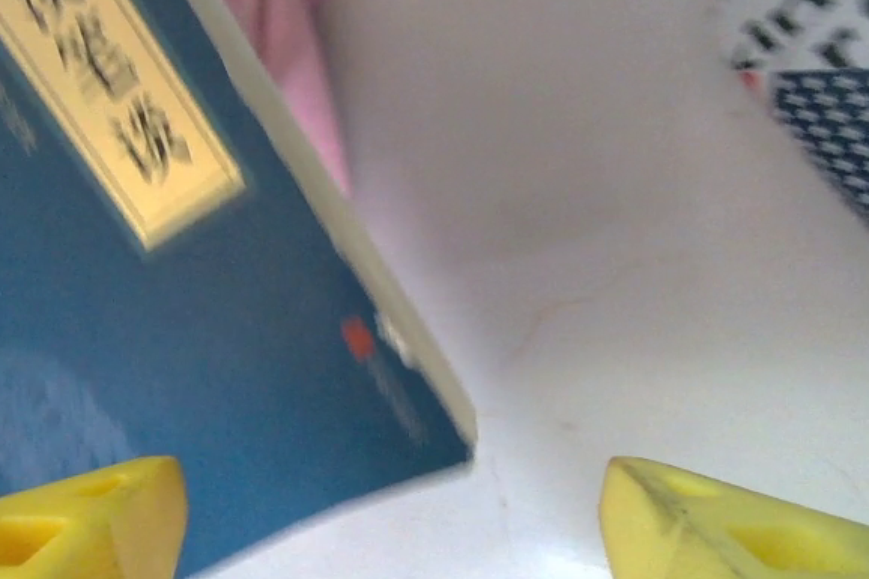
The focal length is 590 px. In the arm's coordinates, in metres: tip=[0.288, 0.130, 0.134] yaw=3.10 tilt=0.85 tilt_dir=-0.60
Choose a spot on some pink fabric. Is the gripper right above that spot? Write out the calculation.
Pink fabric: pixel (281, 5)
Where the gripper would land: (668, 369)
Gap right in the image ≈ -0.157 m
Gap up in the image ≈ 0.144 m
Image right, in the arm's axes = (cos(yaw), sin(yaw)) = (cos(3.10), sin(3.10)) = (-0.999, 0.042)
Image up, in the arm's axes = (-sin(yaw), cos(yaw)) = (-0.042, -0.999)
Move = gap right · image right + gap up · image up = -0.157 · (-0.999, 0.042) + 0.144 · (-0.042, -0.999) = (0.151, -0.150) m
New position = tip + move = (0.288, 0.130) + (0.151, -0.150) = (0.439, -0.020) m
Distance to move = √(0.151² + (-0.150)²) = 0.213 m
Lined up (within 0.02 m)? 0.213 ≥ 0.02, so no
